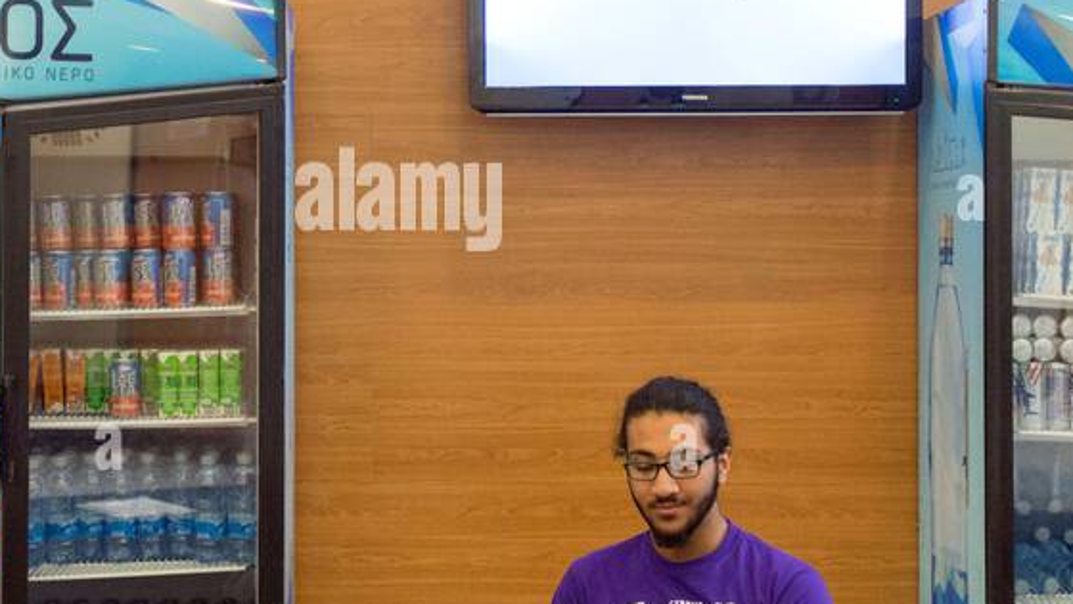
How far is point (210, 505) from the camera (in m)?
3.920
